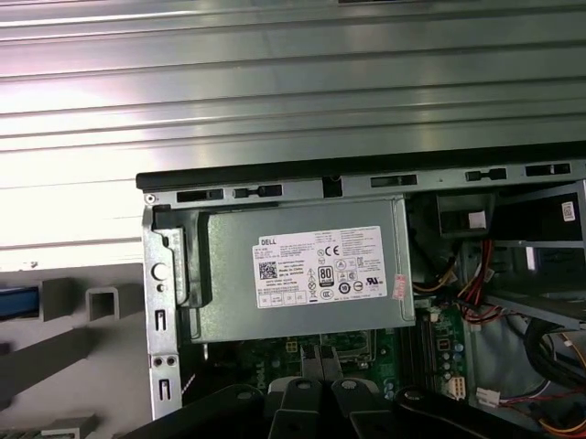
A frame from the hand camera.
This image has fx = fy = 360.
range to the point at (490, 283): 345 mm
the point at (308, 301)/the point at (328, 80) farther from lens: the point at (328, 80)
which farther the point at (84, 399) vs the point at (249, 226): the point at (84, 399)
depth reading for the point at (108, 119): 381 mm
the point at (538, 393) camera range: 356 mm
